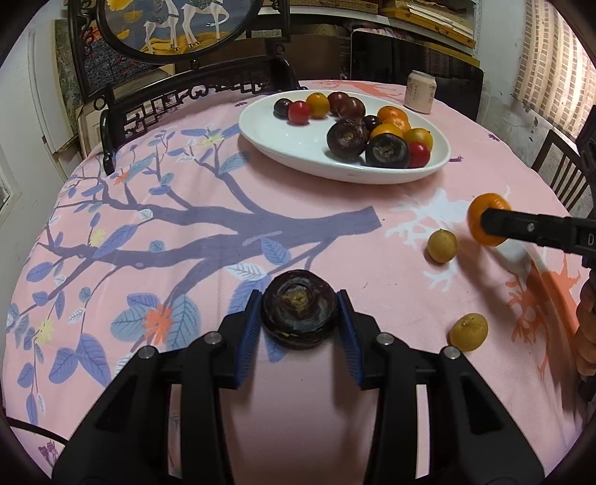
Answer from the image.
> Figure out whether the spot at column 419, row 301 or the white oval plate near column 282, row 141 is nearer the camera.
spot at column 419, row 301
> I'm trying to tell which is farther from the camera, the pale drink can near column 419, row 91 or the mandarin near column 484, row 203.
pale drink can
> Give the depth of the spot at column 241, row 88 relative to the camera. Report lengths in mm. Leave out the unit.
372
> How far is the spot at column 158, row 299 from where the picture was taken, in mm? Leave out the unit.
129
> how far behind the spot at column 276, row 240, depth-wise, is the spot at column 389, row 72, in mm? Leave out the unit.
1659
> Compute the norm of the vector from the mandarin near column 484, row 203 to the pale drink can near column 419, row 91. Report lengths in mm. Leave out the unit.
374
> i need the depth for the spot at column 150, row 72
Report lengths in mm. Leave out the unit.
706
